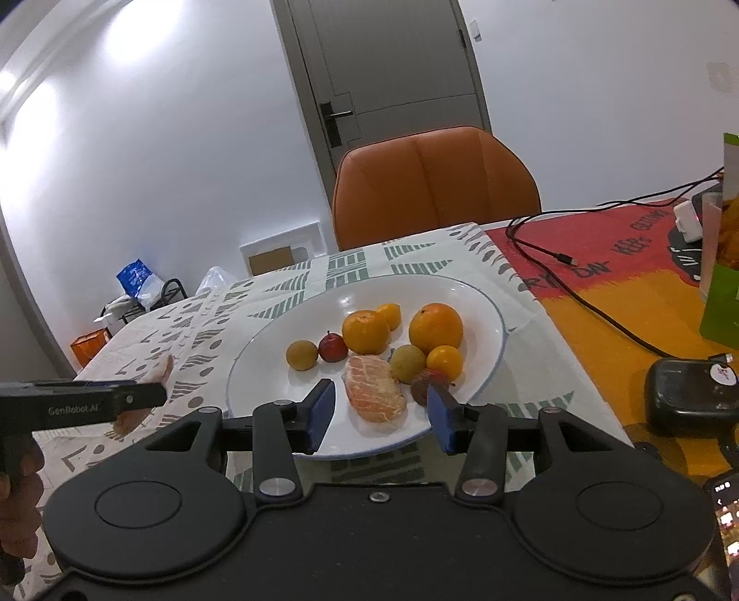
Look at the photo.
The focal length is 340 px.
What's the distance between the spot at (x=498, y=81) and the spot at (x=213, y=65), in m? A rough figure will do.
1.37 meters.
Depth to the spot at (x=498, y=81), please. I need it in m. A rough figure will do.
1.21 meters.
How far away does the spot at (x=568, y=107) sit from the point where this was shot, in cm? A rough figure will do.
82 centimeters.
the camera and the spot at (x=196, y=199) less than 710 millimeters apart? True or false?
False.
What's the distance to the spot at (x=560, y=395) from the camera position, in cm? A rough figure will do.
19 centimeters.
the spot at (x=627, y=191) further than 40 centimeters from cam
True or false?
True.
